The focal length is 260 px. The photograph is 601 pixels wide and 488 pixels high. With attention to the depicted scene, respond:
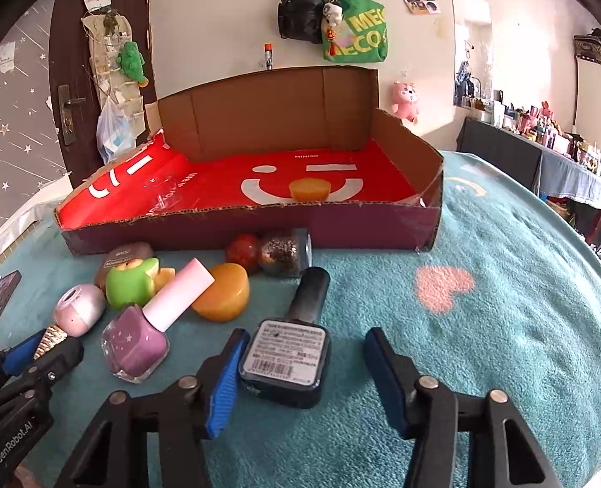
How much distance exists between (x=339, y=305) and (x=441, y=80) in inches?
62.75

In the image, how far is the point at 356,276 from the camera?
0.16 meters

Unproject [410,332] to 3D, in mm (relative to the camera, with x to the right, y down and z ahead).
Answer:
(58, 46, 119)

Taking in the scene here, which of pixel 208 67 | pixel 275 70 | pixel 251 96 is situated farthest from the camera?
pixel 208 67

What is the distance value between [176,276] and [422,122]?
1561 millimetres

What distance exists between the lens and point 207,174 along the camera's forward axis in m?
0.34

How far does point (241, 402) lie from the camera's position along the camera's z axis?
95mm

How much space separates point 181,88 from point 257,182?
4.532ft

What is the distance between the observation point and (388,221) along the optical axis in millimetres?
155

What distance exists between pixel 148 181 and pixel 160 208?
89mm

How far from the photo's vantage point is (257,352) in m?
0.10

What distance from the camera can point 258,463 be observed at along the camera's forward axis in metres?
0.07

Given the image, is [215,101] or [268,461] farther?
[215,101]

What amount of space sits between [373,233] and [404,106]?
1327mm

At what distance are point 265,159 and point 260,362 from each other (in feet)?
1.08

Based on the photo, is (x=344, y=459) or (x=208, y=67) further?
(x=208, y=67)

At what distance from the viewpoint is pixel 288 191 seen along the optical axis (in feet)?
0.86

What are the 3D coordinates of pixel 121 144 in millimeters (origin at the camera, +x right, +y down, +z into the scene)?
(-761, -445, 825)

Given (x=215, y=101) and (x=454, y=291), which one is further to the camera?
(x=215, y=101)

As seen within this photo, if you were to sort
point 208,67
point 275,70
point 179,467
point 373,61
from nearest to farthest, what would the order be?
point 179,467, point 275,70, point 373,61, point 208,67

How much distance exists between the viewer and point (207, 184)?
0.998ft

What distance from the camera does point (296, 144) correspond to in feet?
1.25

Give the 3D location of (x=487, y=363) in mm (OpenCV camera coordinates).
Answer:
(97, 59, 93)
